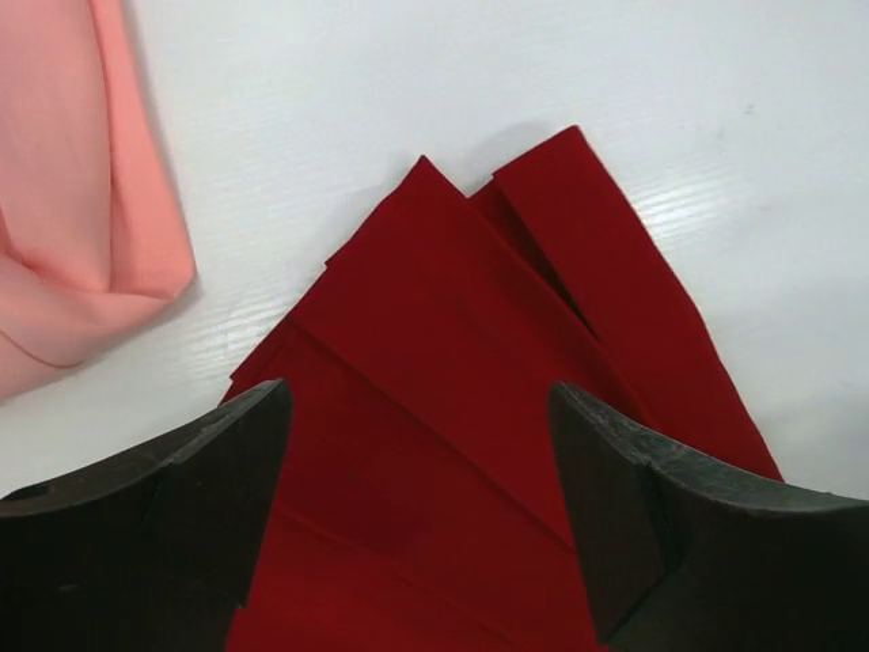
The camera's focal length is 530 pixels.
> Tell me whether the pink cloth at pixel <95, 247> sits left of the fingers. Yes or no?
Yes
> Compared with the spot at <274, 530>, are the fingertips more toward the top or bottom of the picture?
Top
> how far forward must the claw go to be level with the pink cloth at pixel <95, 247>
9.8 cm
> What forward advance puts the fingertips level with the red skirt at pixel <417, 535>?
0.7 cm
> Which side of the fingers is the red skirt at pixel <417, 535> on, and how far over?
Left 0.5 cm
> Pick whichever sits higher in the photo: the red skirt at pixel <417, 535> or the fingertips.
The fingertips
